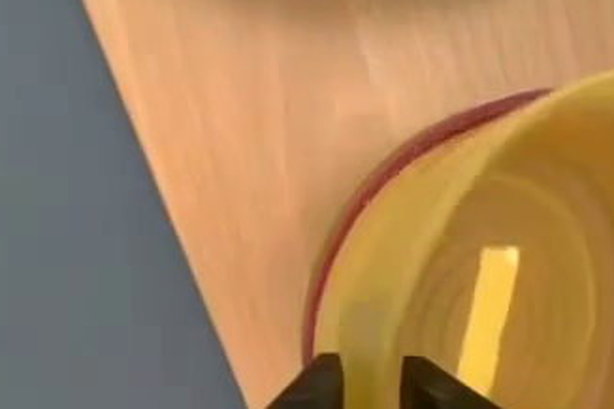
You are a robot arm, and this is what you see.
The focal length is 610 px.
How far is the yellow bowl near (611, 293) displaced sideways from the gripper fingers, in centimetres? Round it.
7 right
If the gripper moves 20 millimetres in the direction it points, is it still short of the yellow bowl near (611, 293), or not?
yes
